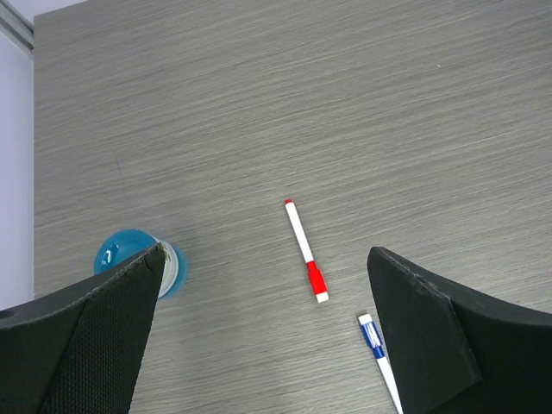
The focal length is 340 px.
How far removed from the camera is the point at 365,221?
1.177 feet

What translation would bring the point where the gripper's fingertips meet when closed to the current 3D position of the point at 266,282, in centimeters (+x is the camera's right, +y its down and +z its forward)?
(-0.7, 5.9, 20.5)

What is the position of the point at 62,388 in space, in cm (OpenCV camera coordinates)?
(-4.8, 4.0, 7.5)

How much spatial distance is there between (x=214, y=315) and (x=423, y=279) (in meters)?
0.287

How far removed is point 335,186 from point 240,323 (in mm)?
176

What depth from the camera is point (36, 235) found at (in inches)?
15.89

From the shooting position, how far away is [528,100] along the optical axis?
372mm

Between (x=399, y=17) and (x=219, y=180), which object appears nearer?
(x=219, y=180)

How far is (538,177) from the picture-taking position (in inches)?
13.70

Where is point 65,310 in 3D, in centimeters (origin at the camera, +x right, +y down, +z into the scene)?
(-5.0, 2.4, 7.9)

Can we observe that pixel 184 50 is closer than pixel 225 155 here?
No

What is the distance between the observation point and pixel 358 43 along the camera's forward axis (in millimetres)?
420

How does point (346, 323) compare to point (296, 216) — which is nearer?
point (346, 323)

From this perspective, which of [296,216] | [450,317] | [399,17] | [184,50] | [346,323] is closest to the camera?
[450,317]

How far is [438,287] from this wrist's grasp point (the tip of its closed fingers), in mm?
73

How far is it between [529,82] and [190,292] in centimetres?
44.3

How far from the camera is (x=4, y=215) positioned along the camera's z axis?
38.9 cm

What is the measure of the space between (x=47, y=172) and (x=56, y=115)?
8.2cm

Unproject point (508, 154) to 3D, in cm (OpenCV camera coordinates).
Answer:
(24.8, -5.8, 35.8)

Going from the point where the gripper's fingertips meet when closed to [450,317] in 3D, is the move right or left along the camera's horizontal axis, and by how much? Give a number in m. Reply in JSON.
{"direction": "right", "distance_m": 0.046}

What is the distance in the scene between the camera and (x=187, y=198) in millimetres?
392

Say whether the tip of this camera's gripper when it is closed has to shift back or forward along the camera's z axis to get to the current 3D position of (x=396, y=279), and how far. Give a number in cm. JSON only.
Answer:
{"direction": "back", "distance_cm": 3.3}

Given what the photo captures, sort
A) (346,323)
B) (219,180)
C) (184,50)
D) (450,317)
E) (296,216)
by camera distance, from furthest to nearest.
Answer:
1. (184,50)
2. (219,180)
3. (296,216)
4. (346,323)
5. (450,317)

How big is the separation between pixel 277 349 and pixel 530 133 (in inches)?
13.88

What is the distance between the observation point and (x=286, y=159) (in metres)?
0.390

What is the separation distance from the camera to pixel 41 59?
47.8 cm
